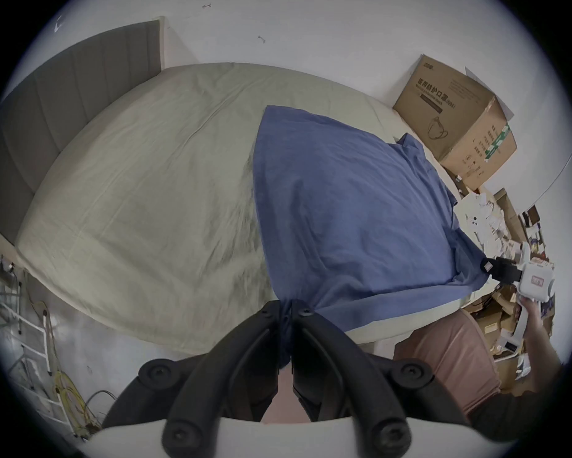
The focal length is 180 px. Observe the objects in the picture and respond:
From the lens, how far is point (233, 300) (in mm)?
170

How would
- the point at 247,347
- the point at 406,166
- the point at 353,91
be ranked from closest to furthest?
the point at 247,347, the point at 406,166, the point at 353,91

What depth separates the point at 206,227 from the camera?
20.2 cm

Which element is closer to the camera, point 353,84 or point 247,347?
point 247,347

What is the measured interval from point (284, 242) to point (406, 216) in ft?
0.847

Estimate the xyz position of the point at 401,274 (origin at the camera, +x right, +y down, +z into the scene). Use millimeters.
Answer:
(179, 69, 229)

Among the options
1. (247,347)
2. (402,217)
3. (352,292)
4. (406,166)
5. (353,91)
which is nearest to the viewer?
(247,347)

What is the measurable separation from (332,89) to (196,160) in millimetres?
763

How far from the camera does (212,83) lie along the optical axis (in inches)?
17.12

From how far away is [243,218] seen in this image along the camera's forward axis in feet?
0.720

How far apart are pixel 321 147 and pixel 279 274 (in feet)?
0.869

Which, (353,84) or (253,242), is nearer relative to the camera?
(253,242)

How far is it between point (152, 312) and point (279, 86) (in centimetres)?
71.3

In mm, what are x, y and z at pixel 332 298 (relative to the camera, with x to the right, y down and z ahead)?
(53, 80, 187)

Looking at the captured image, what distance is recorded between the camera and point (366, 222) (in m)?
0.260

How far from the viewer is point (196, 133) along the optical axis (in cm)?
28.2

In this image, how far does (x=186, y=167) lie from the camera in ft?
0.780

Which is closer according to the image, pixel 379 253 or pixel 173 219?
pixel 173 219

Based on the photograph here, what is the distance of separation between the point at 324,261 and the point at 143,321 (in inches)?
8.85

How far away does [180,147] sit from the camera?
0.839ft

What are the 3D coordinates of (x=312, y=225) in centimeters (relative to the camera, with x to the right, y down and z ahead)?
(3.6, -0.5, 23.3)

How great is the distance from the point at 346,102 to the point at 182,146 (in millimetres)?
654

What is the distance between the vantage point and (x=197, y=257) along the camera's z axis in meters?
0.182
